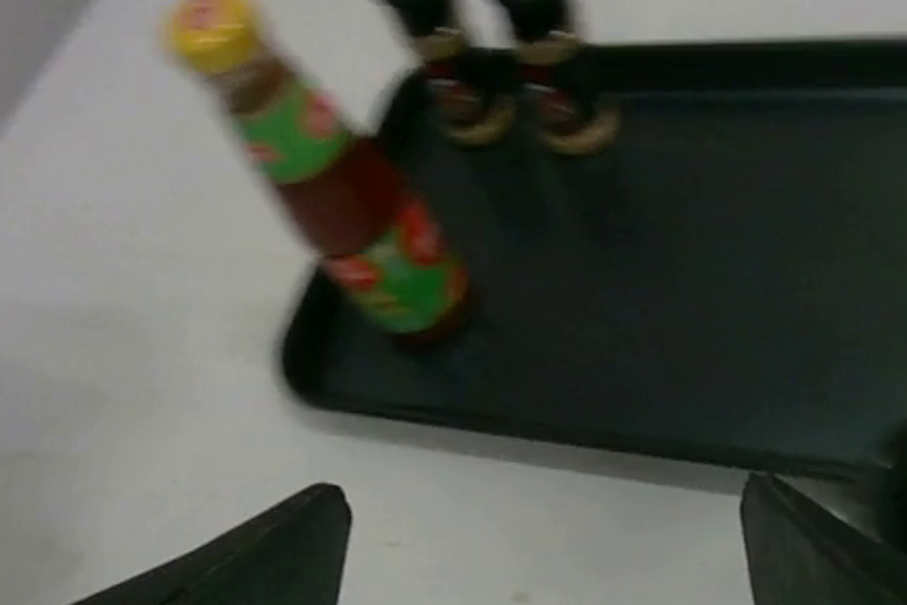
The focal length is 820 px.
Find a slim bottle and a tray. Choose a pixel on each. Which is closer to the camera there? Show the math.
Slim bottle: pixel (352, 205), depth ≈ 33.4 cm
Tray: pixel (761, 283), depth ≈ 39.4 cm
Depths: 33.4 < 39.4
Answer: slim bottle
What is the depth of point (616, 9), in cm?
51.2
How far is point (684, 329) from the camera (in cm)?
39.3
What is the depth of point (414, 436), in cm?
40.6
